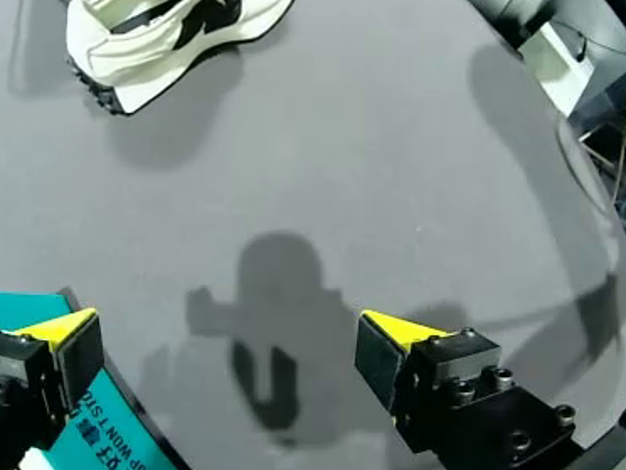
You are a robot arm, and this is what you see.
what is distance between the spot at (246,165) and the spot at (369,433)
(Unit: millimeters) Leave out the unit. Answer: 275
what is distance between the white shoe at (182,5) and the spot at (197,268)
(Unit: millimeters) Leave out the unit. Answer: 226
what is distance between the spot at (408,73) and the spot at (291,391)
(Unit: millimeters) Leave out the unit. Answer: 339
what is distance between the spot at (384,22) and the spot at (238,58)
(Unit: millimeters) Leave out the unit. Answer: 184
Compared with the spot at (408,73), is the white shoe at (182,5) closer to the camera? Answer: yes
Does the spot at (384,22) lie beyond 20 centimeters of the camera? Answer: yes
